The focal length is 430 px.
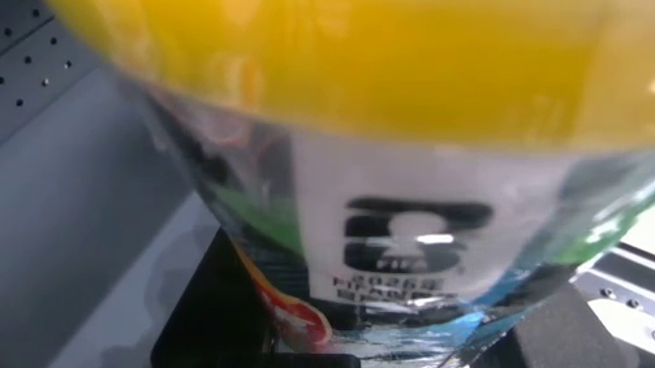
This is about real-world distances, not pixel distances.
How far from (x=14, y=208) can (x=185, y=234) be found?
0.122 m

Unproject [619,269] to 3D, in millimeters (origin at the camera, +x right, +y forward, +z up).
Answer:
(256, 374, -75)

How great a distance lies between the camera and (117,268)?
0.277 meters

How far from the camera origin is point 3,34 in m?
0.294

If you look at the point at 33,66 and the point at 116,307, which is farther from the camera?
the point at 33,66

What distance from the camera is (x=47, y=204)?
300mm

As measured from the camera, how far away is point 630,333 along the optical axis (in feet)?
1.119

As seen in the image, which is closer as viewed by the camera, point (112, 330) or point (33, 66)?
point (112, 330)

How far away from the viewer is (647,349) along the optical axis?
0.333m

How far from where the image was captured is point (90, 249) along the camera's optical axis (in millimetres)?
283

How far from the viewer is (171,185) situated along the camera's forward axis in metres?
0.312

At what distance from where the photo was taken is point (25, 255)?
0.919 ft

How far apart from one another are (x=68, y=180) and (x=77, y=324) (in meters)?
0.109

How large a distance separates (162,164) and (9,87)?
124mm

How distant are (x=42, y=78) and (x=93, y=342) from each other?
0.211m

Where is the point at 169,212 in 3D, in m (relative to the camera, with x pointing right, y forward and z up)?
(-0.109, 0.300, -0.020)

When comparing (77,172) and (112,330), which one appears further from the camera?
(77,172)

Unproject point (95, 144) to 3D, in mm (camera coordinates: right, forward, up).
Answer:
(-177, 328, 30)

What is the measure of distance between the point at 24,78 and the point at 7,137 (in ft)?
0.155

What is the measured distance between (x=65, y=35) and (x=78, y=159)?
10.0cm

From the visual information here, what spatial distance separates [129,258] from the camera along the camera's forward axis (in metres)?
0.281
